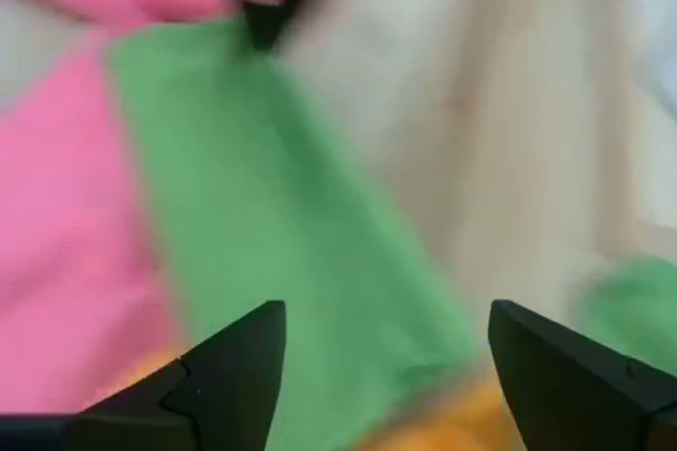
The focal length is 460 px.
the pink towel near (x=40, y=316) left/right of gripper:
Left
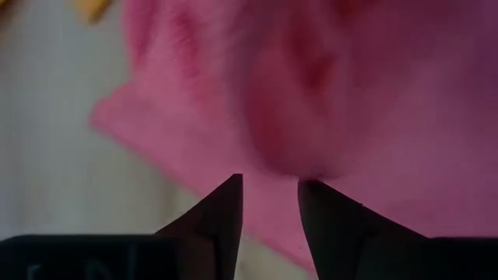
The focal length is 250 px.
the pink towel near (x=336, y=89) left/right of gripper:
Right
